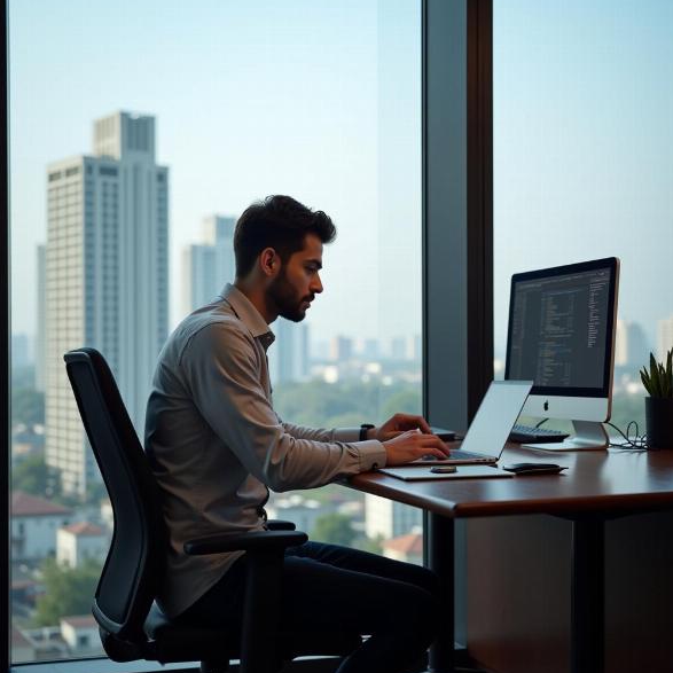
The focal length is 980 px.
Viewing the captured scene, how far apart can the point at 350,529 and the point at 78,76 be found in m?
1.60

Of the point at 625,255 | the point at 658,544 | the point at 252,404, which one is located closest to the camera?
the point at 252,404

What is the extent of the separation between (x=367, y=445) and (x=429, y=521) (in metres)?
1.03

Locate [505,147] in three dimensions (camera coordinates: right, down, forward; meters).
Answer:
(0.56, -0.63, 3.22)

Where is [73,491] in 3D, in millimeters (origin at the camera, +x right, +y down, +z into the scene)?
(-756, 446, 2809)

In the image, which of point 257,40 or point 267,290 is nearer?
point 267,290

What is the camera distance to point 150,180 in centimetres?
290

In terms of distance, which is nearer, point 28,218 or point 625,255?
point 28,218

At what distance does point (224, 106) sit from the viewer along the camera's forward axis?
3.00m

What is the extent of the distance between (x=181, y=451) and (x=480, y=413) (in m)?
0.87

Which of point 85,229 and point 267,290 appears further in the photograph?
point 85,229

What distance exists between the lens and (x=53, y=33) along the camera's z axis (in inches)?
111

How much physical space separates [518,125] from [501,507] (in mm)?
1907

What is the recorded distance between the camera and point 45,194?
9.15ft

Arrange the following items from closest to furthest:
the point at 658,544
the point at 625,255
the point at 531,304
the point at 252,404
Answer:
1. the point at 252,404
2. the point at 658,544
3. the point at 531,304
4. the point at 625,255

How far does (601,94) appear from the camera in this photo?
3335mm

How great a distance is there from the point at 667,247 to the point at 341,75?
4.15 feet

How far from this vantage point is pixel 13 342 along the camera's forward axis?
2756 millimetres

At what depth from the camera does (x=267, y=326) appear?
2.11m

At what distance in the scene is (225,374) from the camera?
5.98 ft

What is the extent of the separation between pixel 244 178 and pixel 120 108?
1.37 feet

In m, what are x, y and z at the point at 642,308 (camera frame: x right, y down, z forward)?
(1.04, -0.09, 3.31)

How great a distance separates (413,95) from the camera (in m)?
3.25
